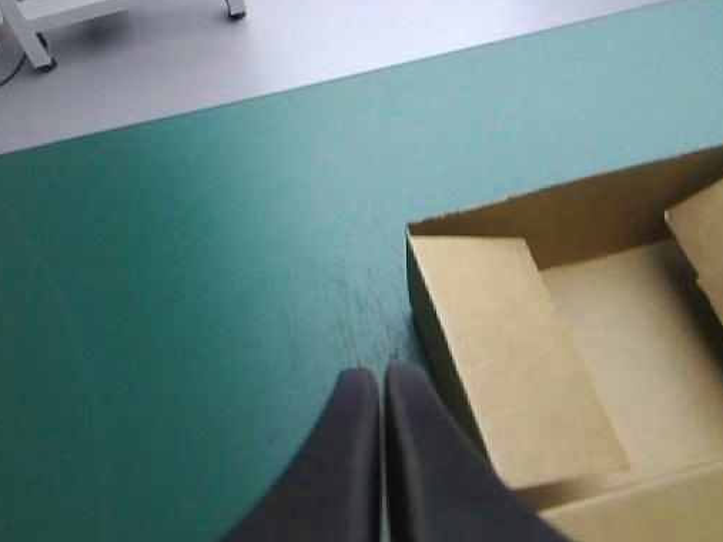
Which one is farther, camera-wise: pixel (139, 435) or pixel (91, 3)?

Pixel (91, 3)

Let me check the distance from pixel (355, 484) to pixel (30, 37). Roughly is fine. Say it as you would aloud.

Seven feet

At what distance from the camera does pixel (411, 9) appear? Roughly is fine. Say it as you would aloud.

Seven feet

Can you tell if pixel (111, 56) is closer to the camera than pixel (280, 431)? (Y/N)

N

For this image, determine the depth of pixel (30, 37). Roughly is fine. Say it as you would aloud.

Six feet

